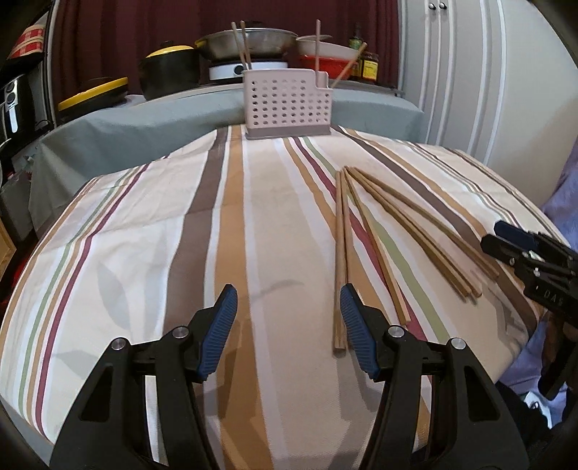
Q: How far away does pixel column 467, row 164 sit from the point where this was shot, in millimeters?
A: 406 mm
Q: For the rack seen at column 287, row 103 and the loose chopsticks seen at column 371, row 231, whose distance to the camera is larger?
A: the rack
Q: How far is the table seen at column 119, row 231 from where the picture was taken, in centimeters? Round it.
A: 19 cm
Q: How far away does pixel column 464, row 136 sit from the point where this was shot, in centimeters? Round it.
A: 60 cm
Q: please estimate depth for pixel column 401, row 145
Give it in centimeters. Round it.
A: 44 cm
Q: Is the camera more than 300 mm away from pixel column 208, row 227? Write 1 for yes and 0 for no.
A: 0
